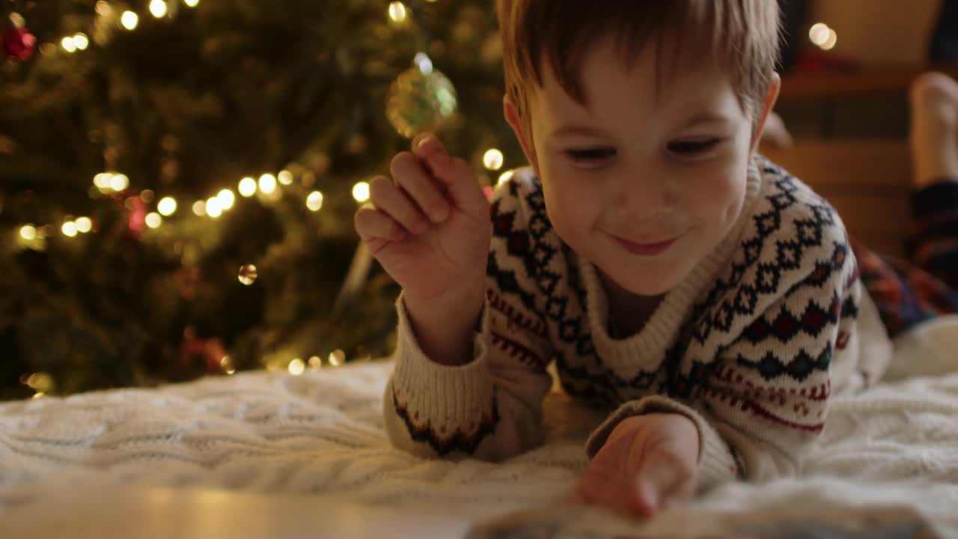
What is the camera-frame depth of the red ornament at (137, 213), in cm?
110.9
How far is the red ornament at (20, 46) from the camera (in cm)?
89.2
